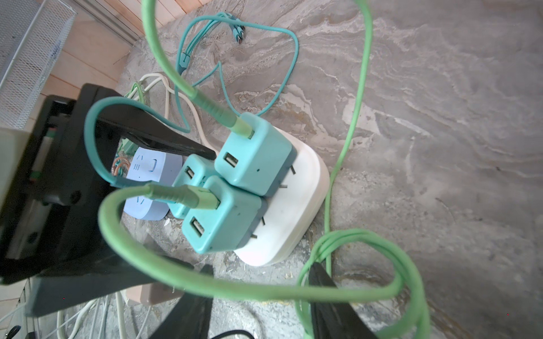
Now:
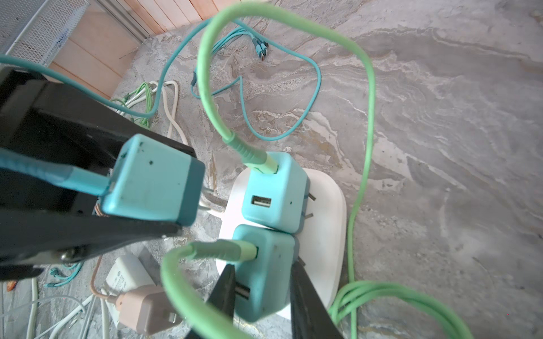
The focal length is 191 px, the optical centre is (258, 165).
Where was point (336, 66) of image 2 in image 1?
[308, 36]
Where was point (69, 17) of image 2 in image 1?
[60, 29]
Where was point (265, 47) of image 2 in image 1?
[242, 30]
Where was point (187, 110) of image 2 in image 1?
[176, 103]
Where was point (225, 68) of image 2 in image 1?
[208, 57]
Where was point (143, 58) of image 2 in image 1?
[135, 60]
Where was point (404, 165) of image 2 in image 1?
[372, 121]
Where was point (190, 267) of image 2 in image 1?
[188, 246]
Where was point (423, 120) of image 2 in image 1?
[389, 75]
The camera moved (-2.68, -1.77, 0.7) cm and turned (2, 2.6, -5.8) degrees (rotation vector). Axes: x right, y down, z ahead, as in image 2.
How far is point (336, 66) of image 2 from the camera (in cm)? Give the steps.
In image 1: (308, 36)
Lens distortion: small, but non-square pixels can throw off triangulation
Depth ≈ 20.5 cm
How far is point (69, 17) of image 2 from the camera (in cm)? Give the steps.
In image 1: (60, 29)
Lens distortion: small, but non-square pixels can throw off triangulation
Depth ≈ 43.9 cm
